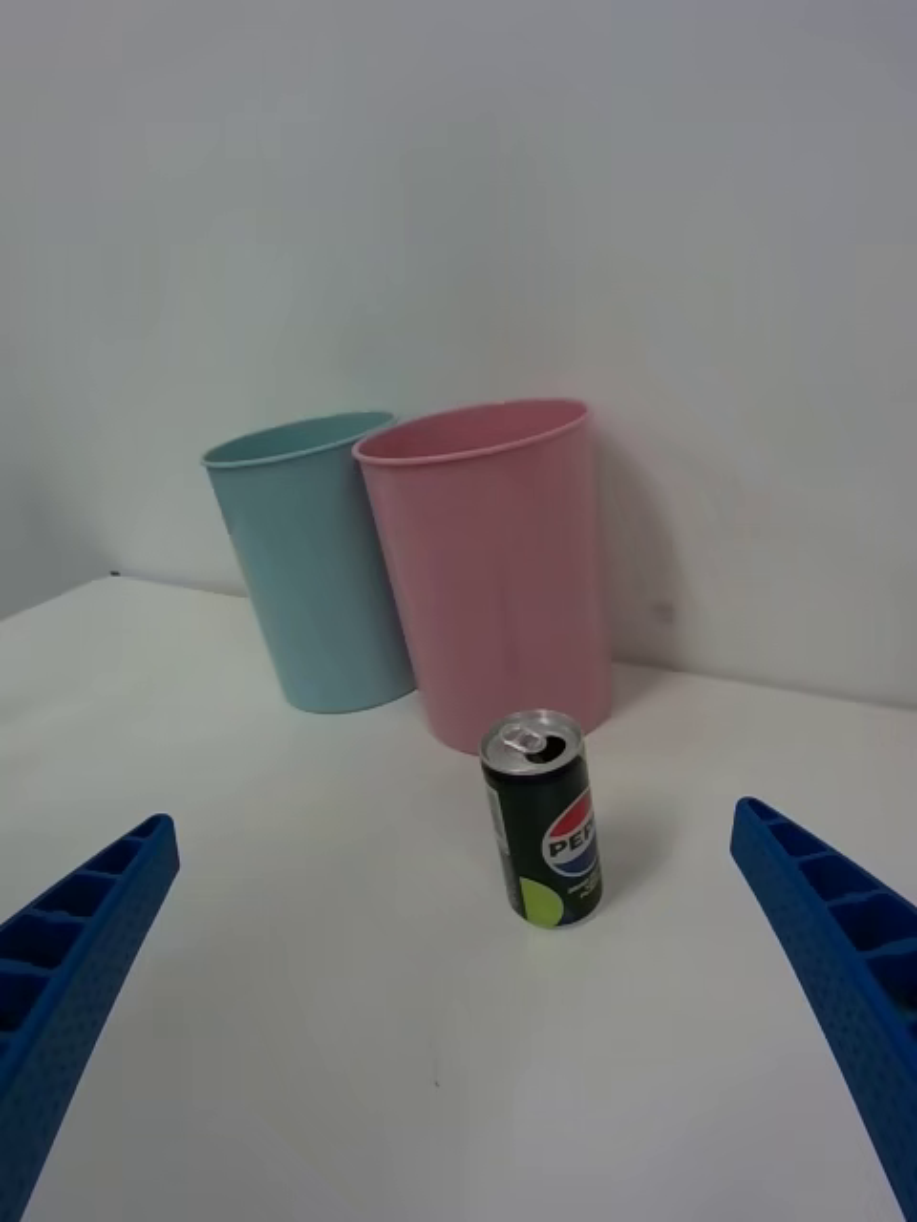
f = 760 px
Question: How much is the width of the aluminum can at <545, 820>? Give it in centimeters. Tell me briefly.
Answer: The aluminum can at <545, 820> measures 5.1 centimeters across.

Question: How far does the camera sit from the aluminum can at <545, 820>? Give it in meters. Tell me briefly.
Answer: In camera coordinates, the aluminum can at <545, 820> has a depth of 0.361 meters.

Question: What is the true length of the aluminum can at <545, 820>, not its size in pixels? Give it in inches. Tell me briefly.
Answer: Lengthwise, the aluminum can at <545, 820> comes in at around 4.5 inches.

